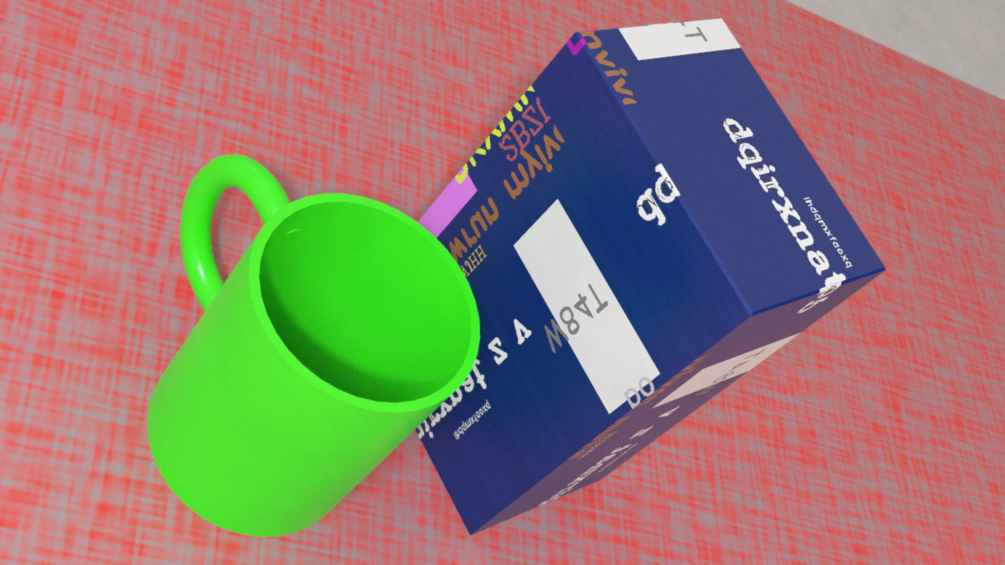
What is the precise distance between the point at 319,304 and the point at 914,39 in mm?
2076

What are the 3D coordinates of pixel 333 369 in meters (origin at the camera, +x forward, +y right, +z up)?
(0.452, -0.058, -0.030)

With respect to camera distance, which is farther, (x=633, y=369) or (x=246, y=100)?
(x=246, y=100)

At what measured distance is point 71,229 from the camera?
0.444 metres

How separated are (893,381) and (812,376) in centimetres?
5.5

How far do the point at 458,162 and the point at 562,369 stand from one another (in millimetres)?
172

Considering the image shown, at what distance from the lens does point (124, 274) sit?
445 mm

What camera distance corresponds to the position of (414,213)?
0.528 m

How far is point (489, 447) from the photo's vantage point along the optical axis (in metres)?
0.442

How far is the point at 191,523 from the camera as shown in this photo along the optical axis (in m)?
0.410

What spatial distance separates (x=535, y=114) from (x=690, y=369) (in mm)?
90

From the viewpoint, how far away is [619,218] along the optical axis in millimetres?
377

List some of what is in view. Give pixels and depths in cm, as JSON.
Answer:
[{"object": "mug", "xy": [337, 320], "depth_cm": 43.7}]

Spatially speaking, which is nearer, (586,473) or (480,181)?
(480,181)

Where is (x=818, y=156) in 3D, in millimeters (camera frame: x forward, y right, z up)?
(701, 169, 67)

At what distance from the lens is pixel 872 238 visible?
686 mm

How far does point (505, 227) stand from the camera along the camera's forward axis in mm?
415
